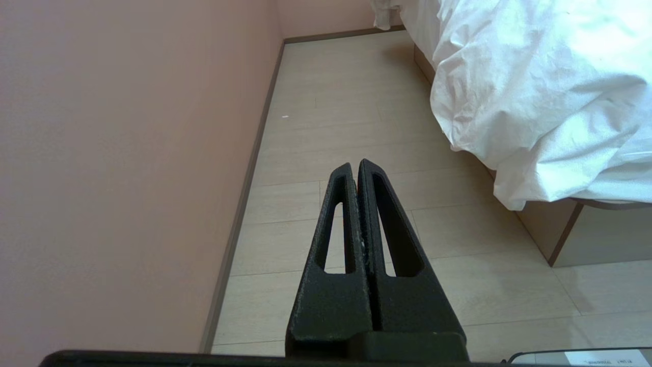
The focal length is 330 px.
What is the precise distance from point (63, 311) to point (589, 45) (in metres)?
0.78

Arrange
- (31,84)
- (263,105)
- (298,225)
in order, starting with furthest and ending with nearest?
(263,105)
(298,225)
(31,84)

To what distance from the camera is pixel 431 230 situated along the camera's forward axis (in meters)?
1.00

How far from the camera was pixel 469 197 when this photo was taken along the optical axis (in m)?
1.08

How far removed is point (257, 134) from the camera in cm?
145.0

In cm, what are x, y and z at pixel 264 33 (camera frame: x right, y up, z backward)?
(-35.7, 85.2, -179.4)

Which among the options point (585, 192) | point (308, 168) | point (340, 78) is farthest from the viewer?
point (340, 78)

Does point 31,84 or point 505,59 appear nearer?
point 31,84

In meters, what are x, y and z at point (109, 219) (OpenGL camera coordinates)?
(-0.343, -0.049, -0.505)

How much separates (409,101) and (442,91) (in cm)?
102.9

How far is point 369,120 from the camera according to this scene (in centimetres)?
152.7

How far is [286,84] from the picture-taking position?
1.94 m

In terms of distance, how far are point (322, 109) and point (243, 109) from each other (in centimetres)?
48.4

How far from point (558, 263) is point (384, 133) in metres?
0.81

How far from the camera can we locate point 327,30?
2492 millimetres

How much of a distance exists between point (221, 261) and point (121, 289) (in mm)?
416

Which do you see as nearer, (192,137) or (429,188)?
(192,137)

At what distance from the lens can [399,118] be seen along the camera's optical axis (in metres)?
1.51

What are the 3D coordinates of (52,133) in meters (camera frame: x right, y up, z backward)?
(-0.359, 0.071, -0.417)

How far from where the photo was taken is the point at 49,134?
0.41 m

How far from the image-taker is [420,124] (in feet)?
4.75

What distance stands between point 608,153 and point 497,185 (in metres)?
0.18

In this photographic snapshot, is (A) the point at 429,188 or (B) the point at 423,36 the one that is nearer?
(A) the point at 429,188
